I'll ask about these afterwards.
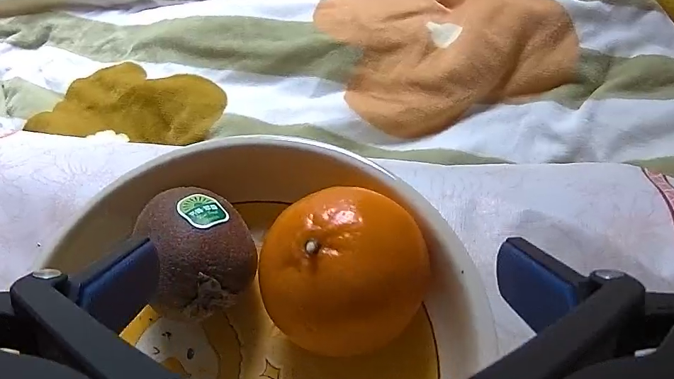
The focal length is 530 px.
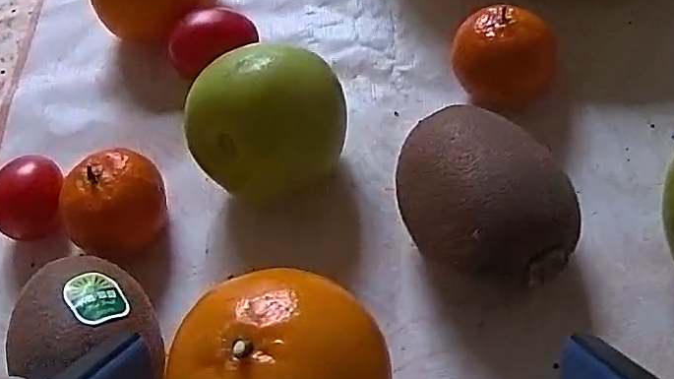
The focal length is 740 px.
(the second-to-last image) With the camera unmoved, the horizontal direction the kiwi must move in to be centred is right.
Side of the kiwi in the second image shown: right.
